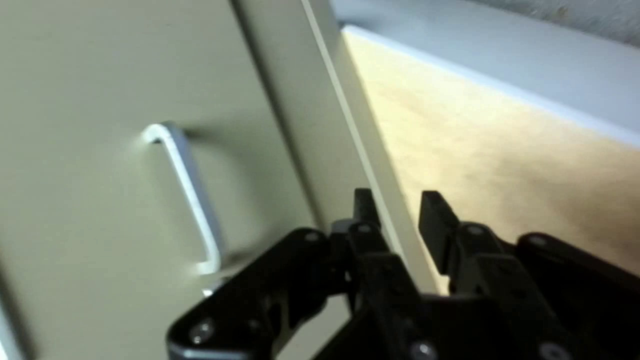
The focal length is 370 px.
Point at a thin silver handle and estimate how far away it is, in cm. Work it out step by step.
Position in the image: (163, 133)
Endpoints: (158, 123), (219, 269)
Size in pixels = sqrt((219 - 158)^2 + (269 - 123)^2) = 158 px
Real size ≈ 9.0 cm
Distance from the camera = focal length * real size / size in pixels = 370 * 9.0 / 158 = 21.1 cm
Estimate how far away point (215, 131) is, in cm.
25.2
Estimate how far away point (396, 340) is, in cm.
7.1
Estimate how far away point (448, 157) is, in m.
0.35
